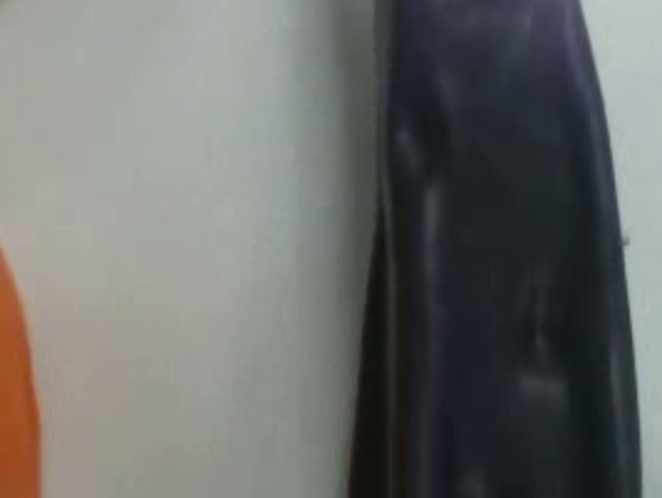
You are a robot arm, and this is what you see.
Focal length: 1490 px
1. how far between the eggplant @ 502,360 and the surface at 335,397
64mm
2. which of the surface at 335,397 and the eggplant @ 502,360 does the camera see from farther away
the surface at 335,397
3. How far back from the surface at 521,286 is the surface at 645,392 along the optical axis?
57mm
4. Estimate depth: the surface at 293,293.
227mm
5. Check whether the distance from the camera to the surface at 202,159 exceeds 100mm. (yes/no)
yes
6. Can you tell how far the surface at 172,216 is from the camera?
229mm
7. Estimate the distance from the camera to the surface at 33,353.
225mm
